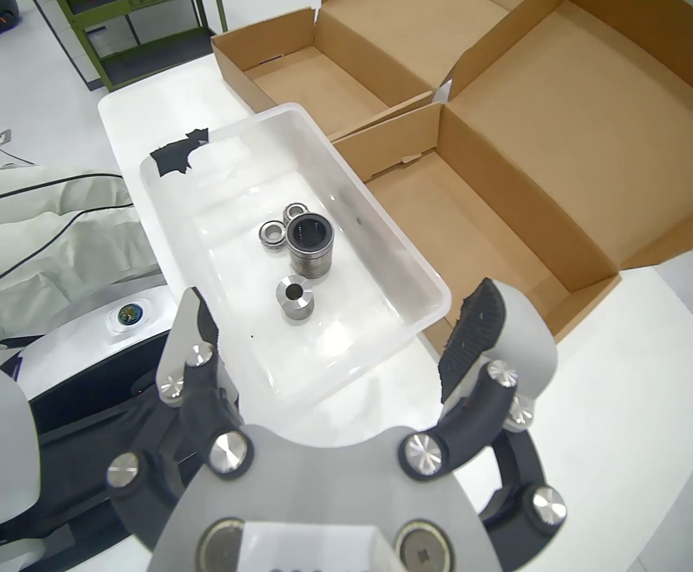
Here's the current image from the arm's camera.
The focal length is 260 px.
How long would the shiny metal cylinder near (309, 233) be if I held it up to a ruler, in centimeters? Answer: It's about 7.5 centimetres long.
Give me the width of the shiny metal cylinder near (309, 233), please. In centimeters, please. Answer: My estimate is 4.6 centimetres.
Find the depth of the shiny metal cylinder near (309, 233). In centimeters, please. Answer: About 29.0 centimetres.
